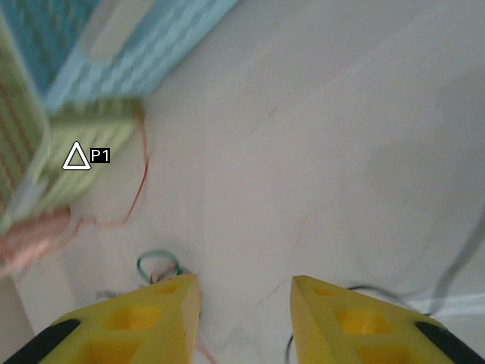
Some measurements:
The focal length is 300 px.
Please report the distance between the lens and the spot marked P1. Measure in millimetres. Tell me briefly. Approximately 247 mm.
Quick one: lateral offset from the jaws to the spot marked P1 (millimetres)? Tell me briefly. For the spot marked P1: 141 mm left.
